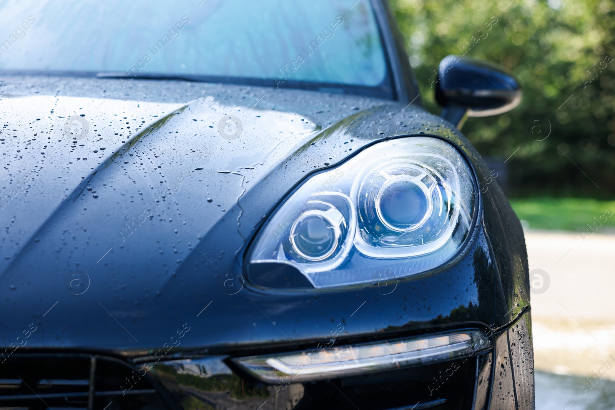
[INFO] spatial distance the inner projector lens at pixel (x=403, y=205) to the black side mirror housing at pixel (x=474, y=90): 0.76 metres
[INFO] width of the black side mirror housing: 0.20 metres
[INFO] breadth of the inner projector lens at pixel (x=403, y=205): 0.08 metres
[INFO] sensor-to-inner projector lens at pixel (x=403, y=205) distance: 1.22 metres
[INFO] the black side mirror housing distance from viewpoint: 1.90 metres
